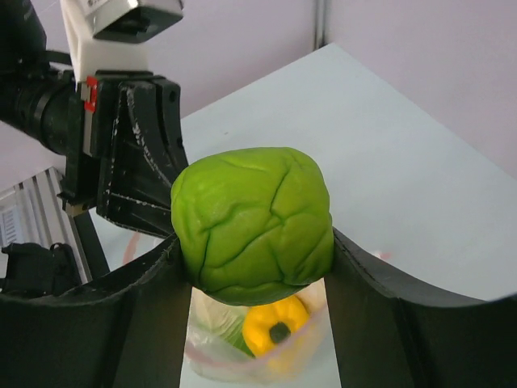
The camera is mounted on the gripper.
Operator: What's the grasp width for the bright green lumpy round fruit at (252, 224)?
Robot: From the image, the width of the bright green lumpy round fruit at (252, 224) is estimated at 2.3 inches.
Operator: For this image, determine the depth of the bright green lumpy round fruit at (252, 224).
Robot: The distance from the camera to the bright green lumpy round fruit at (252, 224) comes out to 4.3 inches.
